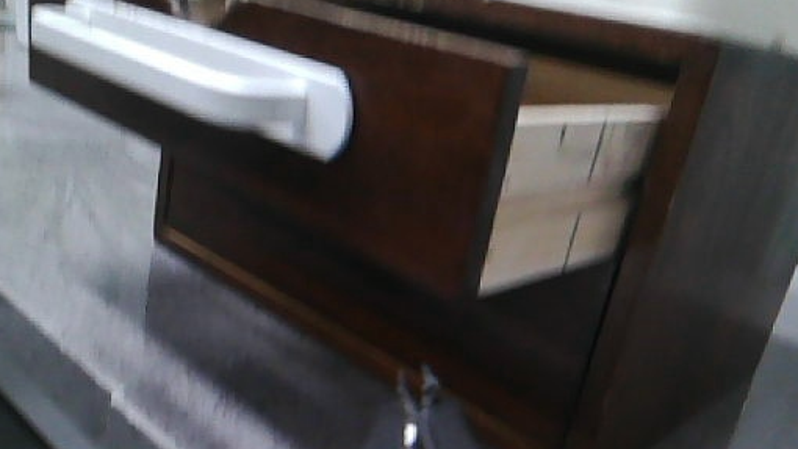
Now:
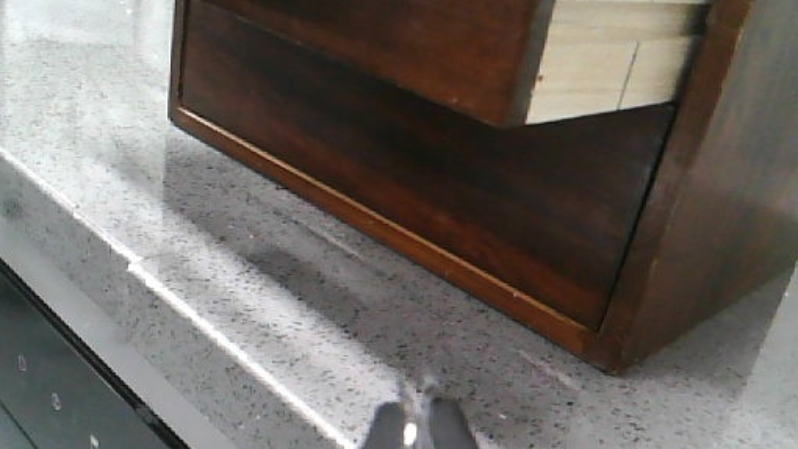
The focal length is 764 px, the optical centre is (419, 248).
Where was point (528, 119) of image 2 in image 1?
[479, 293]
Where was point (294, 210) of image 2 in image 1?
[272, 331]
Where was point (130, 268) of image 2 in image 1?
[113, 400]
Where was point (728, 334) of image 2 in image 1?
out of view
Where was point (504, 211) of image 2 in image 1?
[469, 343]
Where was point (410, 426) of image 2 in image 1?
on the gripper
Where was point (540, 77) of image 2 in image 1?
[489, 257]
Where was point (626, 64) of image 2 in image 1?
[569, 232]
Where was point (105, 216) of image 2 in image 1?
[90, 346]
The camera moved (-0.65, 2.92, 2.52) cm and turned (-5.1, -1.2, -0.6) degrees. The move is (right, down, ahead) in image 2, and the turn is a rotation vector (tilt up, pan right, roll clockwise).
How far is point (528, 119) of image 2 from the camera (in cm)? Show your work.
Same point in image 1: (479, 293)
Lens distortion: small
Without the rotation = (479, 293) rotated by (5.1, 1.2, 0.6) degrees = (495, 226)
Disparity in y = 226 - 119 = 107 px
Pixels from centre = 226 - 248 = -22 px
Depth = (focal length * move down - pixels from centre * move ahead) / disparity = (764 * 2.92 - (-22) * 2.52) / 107 = (2230.88 - (-55.44)) / 107 = 2286.32 / 107 = 21.4 cm
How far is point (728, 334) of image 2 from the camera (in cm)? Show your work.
Same point in image 1: out of view, so can't triangulate
Depth ~ 38.2 cm
